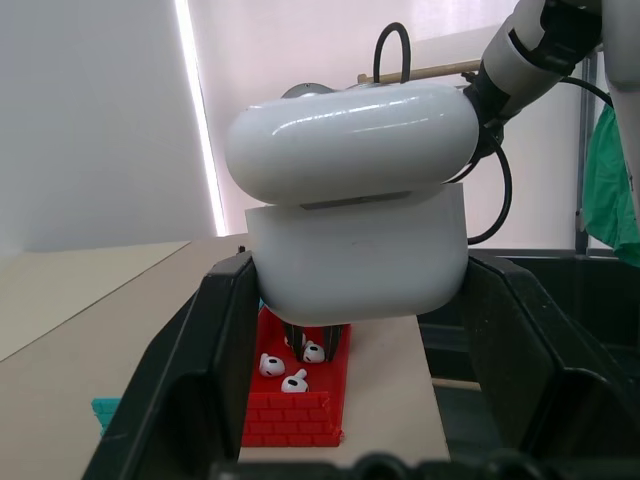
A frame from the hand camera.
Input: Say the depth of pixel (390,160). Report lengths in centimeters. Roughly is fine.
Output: around 8 cm
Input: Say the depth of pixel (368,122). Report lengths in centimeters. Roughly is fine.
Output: around 7 cm
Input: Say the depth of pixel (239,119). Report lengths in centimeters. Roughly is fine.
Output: around 8 cm
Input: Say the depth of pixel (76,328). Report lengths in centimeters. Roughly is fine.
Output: around 41 cm
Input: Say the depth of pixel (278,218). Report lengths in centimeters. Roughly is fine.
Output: around 9 cm
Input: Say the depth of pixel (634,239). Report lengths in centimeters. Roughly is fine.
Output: around 79 cm
